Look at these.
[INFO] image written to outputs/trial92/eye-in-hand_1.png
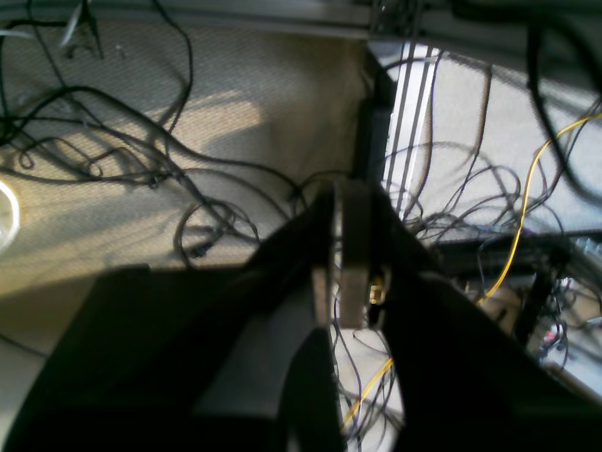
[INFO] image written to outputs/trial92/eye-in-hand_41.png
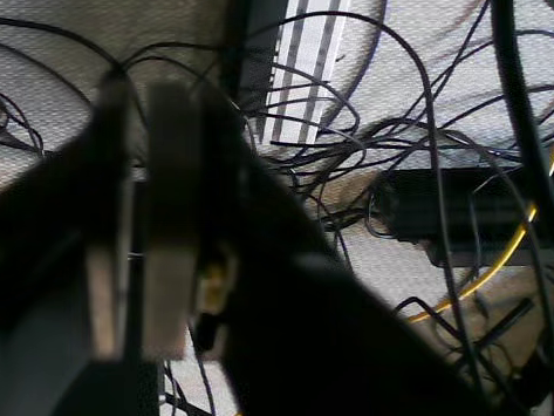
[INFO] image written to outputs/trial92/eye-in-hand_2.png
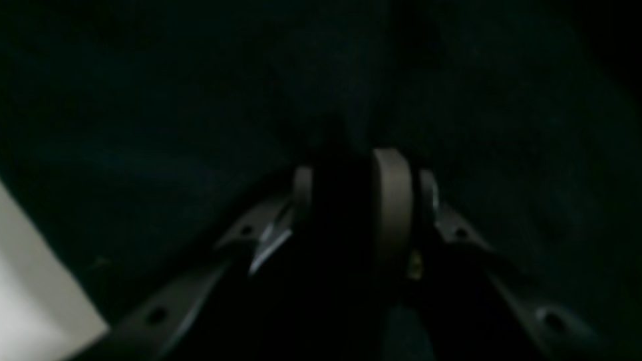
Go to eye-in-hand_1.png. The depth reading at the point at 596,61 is 0.190m.
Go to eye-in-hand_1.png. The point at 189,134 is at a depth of 0.643m.
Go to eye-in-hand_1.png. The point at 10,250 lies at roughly 0.726m from the camera.
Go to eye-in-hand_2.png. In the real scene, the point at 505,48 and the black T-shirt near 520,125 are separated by 0.028m, point to point.
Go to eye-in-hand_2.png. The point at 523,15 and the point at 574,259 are 0.092m apart.
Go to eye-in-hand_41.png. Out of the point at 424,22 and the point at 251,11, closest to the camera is the point at 251,11.
